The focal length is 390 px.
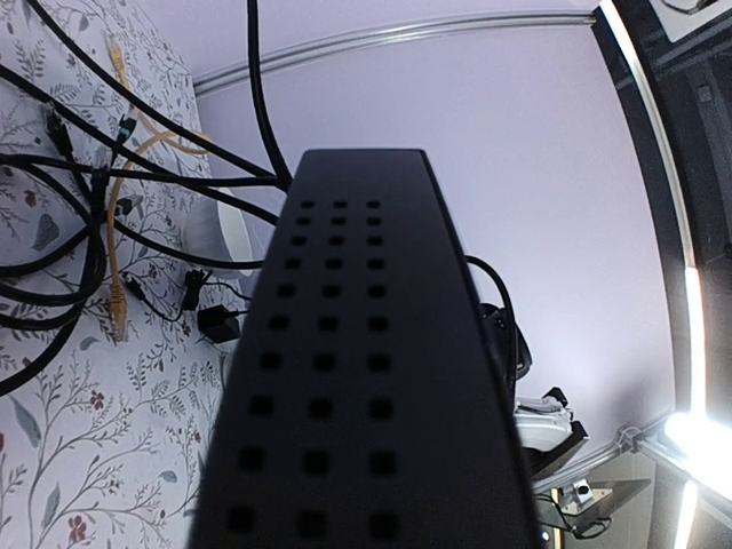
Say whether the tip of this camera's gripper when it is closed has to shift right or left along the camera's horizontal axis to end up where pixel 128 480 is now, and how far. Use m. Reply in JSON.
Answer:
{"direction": "left", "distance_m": 0.158}

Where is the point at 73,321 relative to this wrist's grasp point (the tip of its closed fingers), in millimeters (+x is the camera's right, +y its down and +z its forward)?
(-189, -17, 112)

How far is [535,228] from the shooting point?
29.44 inches

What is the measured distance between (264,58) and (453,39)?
1.305 ft

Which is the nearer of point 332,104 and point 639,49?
point 332,104

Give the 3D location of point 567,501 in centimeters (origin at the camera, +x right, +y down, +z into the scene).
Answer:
(49.6, 56.1, 73.7)

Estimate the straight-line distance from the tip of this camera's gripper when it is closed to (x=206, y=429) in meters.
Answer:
0.324

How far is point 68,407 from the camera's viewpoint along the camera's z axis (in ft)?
0.577

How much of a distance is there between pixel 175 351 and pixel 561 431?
0.455 m

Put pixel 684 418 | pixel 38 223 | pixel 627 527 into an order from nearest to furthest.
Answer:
pixel 38 223 → pixel 684 418 → pixel 627 527

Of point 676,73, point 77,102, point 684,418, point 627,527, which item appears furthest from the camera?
point 627,527

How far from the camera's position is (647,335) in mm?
774

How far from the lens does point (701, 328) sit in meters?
1.572

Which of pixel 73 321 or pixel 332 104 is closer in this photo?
pixel 73 321

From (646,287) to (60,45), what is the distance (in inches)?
43.96

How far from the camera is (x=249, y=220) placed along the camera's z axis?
2.298 ft

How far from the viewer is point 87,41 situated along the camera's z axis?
265 millimetres

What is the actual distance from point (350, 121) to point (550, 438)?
24.93 inches

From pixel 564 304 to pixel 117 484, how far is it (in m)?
0.820

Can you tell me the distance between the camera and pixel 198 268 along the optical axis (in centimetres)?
44.2

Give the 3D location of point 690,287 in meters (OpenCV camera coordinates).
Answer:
(1.803, 0.102, 1.621)

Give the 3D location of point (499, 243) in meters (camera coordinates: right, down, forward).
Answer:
(0.271, -0.052, 0.743)

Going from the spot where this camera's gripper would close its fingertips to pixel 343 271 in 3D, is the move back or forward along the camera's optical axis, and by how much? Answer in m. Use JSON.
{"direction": "back", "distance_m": 0.032}

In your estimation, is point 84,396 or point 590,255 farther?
point 590,255

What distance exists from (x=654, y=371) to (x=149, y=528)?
1.063 m

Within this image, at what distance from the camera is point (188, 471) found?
11.22 inches

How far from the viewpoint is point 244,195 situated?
27.45 inches
